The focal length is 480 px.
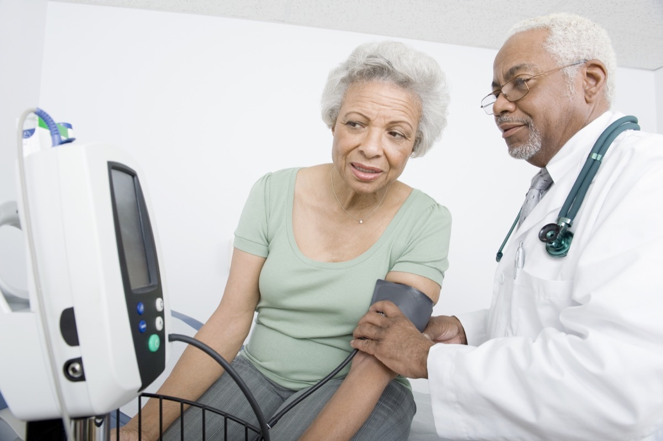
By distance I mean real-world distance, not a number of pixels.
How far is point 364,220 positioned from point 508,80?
54cm

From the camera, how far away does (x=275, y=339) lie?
50.2 inches

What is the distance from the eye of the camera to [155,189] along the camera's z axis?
2596 mm

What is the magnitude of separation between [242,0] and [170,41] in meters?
0.49

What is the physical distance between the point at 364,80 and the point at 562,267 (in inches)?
26.1

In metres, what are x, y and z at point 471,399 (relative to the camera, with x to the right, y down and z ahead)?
(0.26, 0.34, 0.90)

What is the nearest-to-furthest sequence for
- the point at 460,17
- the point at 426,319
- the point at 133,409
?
the point at 426,319, the point at 133,409, the point at 460,17

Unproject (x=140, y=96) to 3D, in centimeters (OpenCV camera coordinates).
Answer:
(-104, -67, 262)

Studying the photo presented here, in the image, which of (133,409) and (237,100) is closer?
(133,409)

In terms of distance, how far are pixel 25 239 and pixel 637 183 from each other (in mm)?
949

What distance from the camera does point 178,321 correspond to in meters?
1.67

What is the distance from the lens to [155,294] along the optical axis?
2.05 ft

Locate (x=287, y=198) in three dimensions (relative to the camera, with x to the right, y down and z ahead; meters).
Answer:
(-0.13, -0.06, 1.36)

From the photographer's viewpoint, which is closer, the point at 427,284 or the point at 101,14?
the point at 427,284

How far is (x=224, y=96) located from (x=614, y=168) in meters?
2.15

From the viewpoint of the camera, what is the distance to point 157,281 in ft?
2.09

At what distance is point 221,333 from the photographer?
125cm

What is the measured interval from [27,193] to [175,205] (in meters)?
2.15

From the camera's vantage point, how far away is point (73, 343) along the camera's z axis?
523 mm

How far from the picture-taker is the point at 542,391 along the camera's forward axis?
0.82m

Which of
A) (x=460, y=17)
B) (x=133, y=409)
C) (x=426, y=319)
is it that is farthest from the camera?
(x=460, y=17)

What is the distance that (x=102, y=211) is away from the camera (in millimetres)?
526

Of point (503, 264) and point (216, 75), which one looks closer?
point (503, 264)
